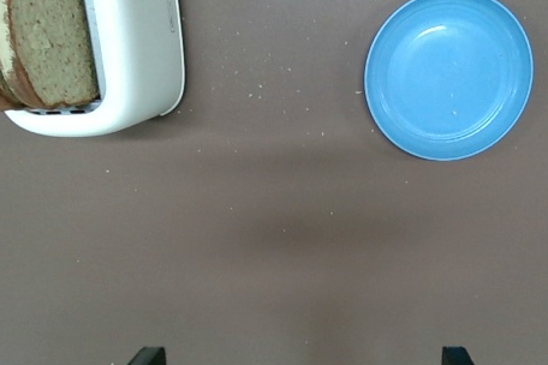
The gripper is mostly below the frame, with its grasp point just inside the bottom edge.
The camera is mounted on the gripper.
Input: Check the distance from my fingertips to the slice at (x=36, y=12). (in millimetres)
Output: 344 millimeters.
